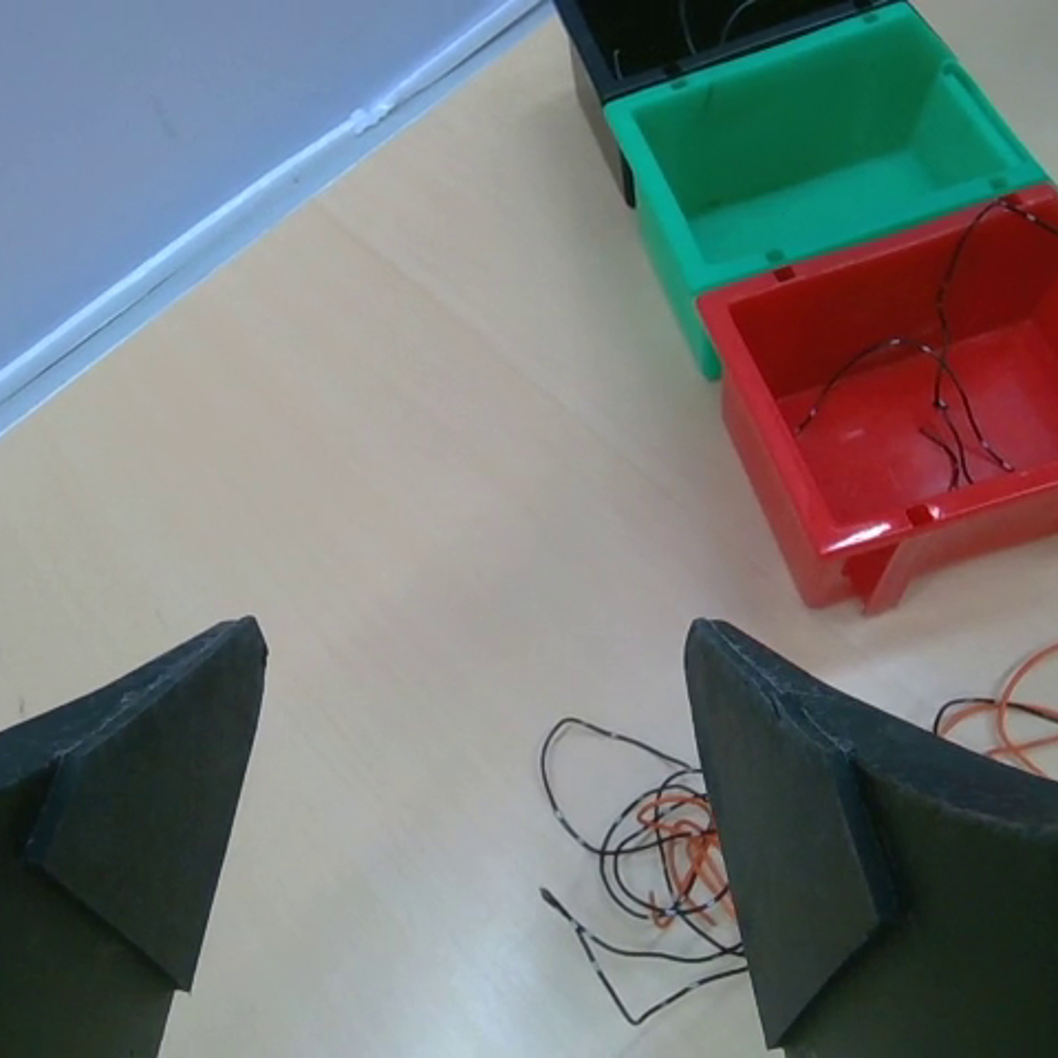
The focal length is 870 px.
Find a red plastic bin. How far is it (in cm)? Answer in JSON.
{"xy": [889, 483], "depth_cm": 36.6}
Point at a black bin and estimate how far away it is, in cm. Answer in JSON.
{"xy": [629, 45], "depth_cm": 47.1}
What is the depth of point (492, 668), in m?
0.366
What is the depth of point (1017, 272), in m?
0.356
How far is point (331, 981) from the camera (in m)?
0.324
